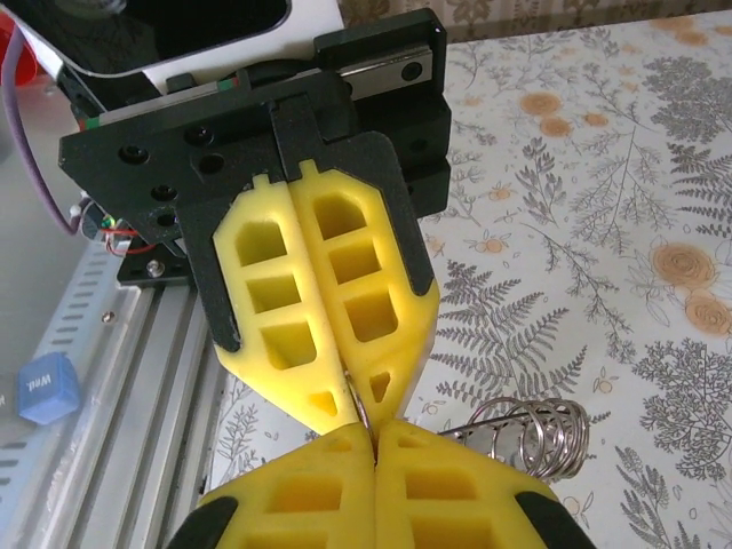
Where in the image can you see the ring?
(536, 427)

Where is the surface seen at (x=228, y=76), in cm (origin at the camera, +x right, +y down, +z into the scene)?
(-3.8, -5.4, 12.1)

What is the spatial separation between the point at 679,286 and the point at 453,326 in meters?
0.16

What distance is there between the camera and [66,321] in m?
0.35

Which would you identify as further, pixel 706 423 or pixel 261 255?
pixel 706 423

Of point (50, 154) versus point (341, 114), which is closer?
point (341, 114)

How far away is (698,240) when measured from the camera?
322mm

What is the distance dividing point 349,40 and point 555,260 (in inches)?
10.22

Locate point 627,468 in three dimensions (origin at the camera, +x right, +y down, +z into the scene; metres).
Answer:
(0.139, 0.105, 0.239)

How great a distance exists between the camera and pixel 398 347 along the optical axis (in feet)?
0.32

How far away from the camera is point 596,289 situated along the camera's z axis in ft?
1.01

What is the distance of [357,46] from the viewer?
0.385ft

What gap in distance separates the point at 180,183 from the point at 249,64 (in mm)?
37

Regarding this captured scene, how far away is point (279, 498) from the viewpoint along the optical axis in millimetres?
69

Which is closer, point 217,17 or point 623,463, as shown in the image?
point 217,17

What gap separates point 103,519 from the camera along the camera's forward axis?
0.26 m

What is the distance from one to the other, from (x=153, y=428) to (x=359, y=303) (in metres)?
0.25

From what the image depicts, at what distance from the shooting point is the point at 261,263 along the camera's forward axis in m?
0.10
